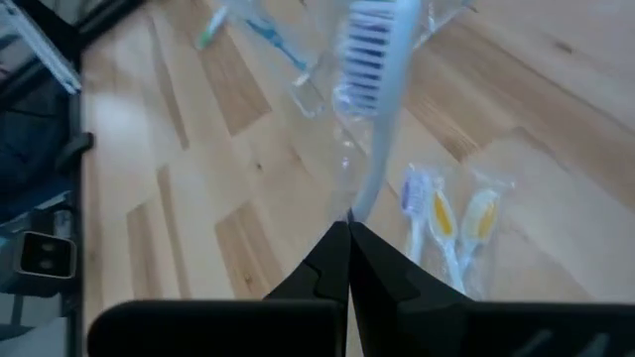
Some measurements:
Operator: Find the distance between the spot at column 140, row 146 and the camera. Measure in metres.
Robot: About 0.353 metres from the camera.
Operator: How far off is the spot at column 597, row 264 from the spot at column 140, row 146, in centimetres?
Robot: Straight line: 39.4 centimetres.
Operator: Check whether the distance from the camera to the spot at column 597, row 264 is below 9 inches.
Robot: yes
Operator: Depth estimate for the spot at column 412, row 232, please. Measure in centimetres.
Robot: Roughly 19.7 centimetres from the viewpoint.
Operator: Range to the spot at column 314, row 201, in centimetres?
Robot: About 23.5 centimetres.
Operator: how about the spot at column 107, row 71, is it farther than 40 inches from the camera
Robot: no
